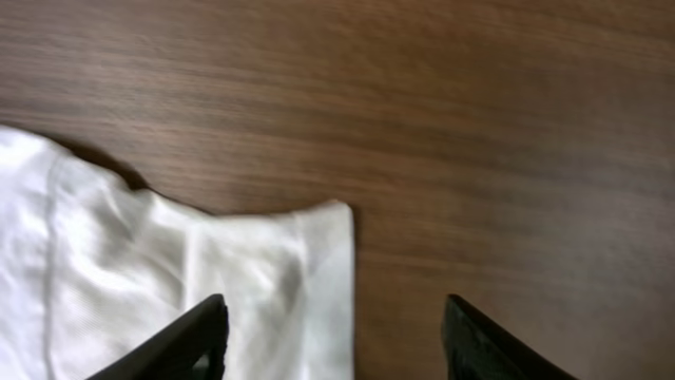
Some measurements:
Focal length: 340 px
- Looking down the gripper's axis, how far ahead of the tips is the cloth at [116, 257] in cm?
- 5 centimetres
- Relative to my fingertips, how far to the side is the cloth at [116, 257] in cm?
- left by 9 centimetres
